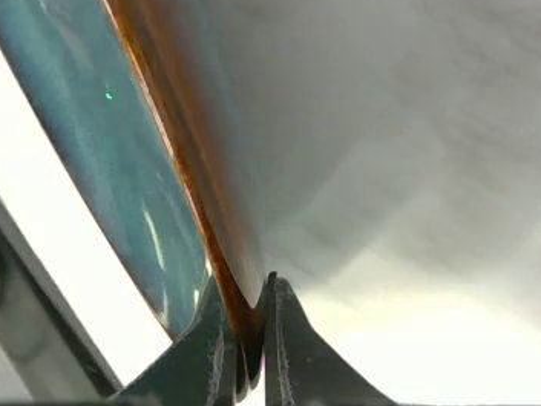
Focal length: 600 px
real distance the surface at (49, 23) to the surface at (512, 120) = 0.160 meters
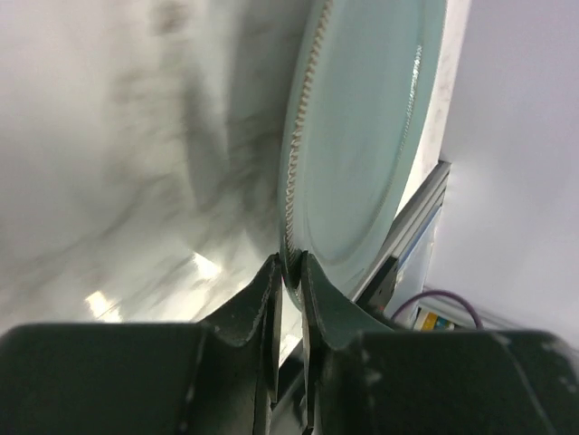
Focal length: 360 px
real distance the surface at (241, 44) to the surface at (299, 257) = 0.086 meters
